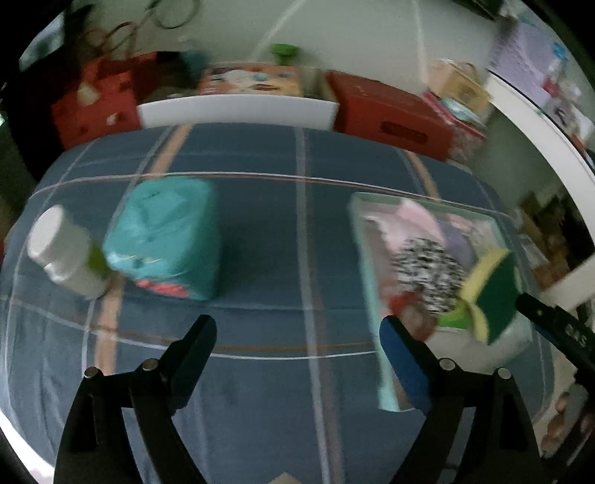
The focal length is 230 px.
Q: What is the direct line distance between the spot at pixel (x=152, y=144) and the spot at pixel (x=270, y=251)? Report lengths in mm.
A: About 292 millimetres
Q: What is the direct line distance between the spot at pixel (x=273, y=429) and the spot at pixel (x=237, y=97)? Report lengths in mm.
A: About 495 millimetres
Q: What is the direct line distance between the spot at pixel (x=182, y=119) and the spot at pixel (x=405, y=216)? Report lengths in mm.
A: About 443 millimetres
